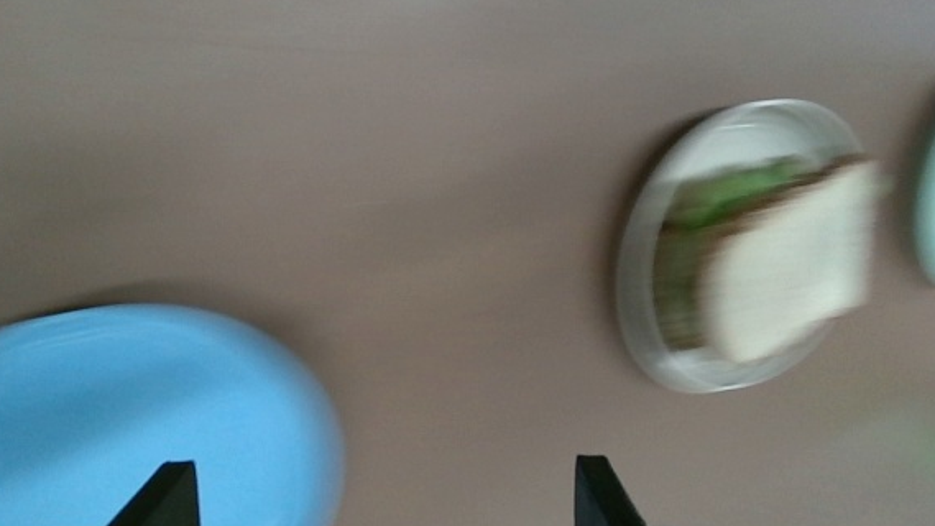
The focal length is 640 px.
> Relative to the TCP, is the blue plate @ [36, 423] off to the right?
no
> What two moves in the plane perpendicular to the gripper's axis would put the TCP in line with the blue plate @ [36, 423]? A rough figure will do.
17 cm to the left; 4 cm down.
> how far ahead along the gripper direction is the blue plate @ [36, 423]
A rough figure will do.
Approx. 12 cm.
